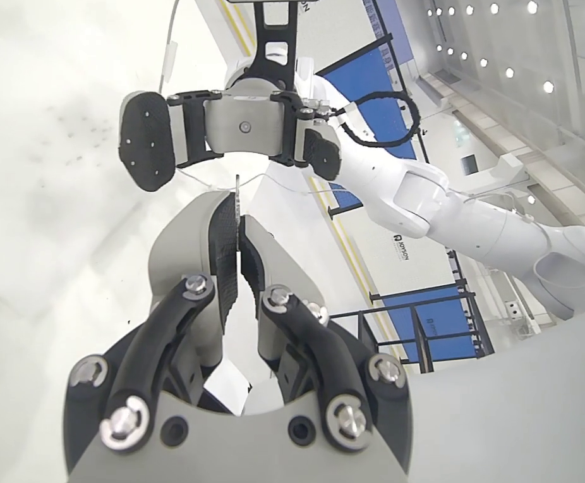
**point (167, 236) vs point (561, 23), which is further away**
point (561, 23)

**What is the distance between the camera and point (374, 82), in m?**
2.713 metres

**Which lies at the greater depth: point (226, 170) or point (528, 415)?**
point (226, 170)

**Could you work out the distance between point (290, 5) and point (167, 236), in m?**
0.205 metres

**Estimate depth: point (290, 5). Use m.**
0.206 metres

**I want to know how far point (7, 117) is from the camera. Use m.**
0.214 metres

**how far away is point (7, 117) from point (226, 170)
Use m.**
0.367 metres

